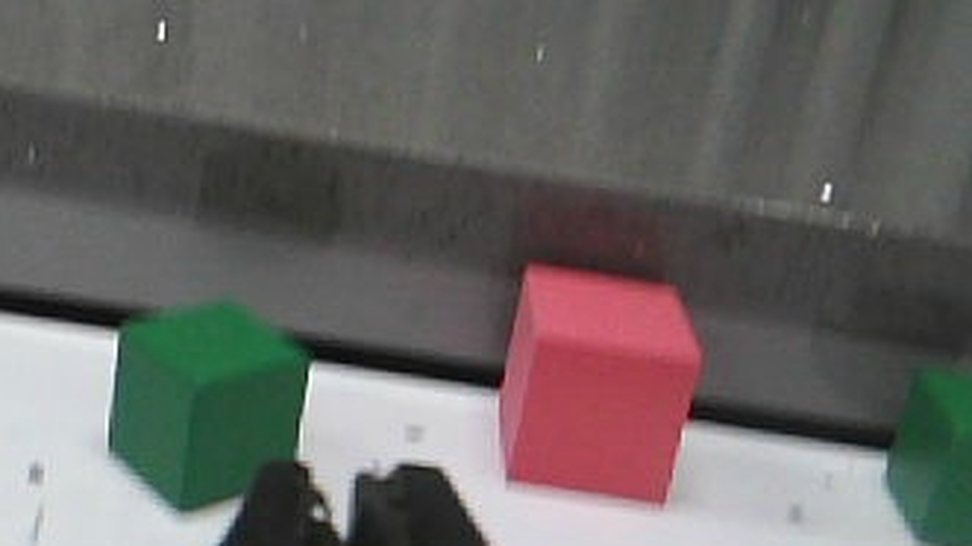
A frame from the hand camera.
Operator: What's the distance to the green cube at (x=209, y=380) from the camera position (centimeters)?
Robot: 46.6 cm.
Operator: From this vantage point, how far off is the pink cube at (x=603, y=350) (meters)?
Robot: 0.510 m.
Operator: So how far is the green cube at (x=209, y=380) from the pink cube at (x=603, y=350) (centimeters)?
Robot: 14.2 cm.
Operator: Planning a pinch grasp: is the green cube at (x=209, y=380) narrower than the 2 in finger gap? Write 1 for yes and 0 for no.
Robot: 0
